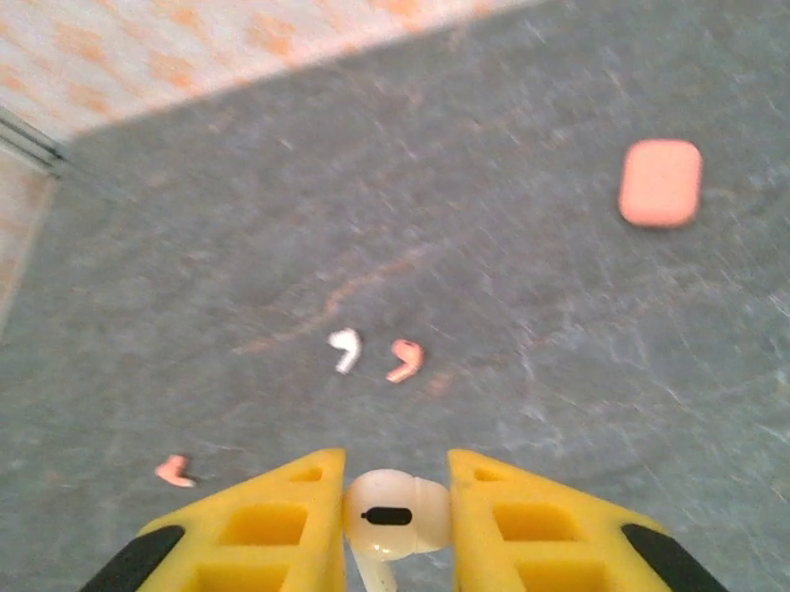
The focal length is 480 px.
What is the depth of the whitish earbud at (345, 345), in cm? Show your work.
Actual size ≈ 2.8 cm
Endpoints: (341, 331), (351, 366)
Apparent size = √((351 − 341)² + (366 − 331)²) = 36 px
Distance from the camera = focal length × actual size ÷ apparent size = 480 × 2.8 ÷ 36 = 37.3 cm
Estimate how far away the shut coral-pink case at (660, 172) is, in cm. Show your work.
Actual size ≈ 5.9 cm
Endpoints: (657, 227), (663, 139)
Apparent size = √((663 − 657)² + (227 − 139)²) = 88 px
Distance from the camera = focal length × actual size ÷ apparent size = 480 × 5.9 ÷ 88 = 32.2 cm
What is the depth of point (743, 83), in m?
0.33
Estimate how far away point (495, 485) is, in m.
0.07
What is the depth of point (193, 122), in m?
0.56
